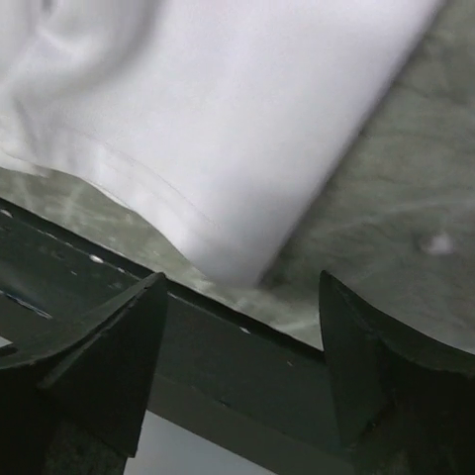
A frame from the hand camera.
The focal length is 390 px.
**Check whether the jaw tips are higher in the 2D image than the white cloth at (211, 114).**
no

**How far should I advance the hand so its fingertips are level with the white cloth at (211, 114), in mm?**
approximately 26 mm

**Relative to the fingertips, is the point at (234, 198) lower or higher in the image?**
higher

